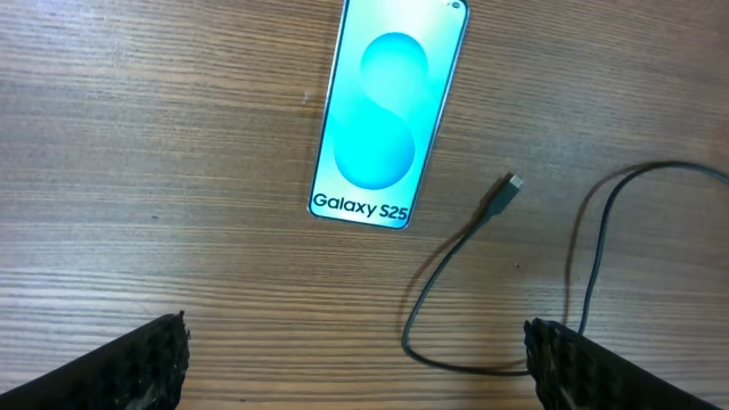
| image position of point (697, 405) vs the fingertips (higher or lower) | Lower. |
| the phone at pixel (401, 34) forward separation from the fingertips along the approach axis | 16.1 cm. |
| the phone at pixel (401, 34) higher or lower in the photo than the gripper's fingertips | Higher. |
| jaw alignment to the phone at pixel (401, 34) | Right: 2.1 cm; up: 6.8 cm. |
